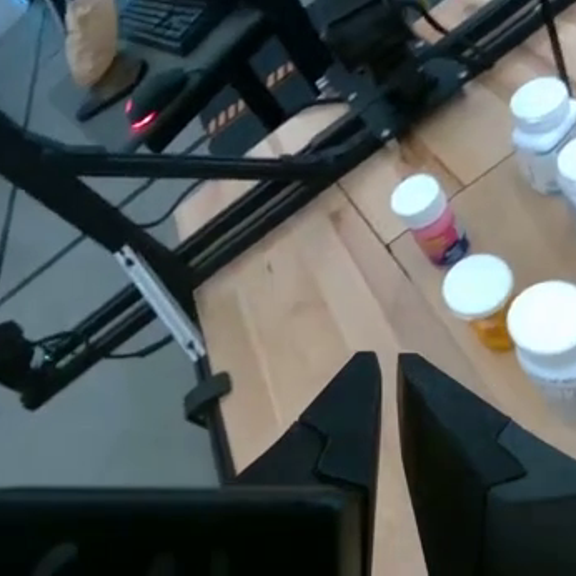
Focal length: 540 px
<question>Rejecting the object shown lower in the frame, which of the white cap at pixel <480, 278> or the white-capped medicine bottle at pixel <550, 112> would be chosen?
A) the white cap B) the white-capped medicine bottle</question>
<answer>B) the white-capped medicine bottle</answer>
<question>If this photo were flipped horizontally, which side would the white-capped medicine bottle at pixel <550, 112> be on, left or right?
A) right B) left</question>
<answer>B) left</answer>
<question>Is the white-capped medicine bottle at pixel <550, 112>'s pixel x-coordinate greater than half the image width?
A) no B) yes</question>
<answer>B) yes</answer>
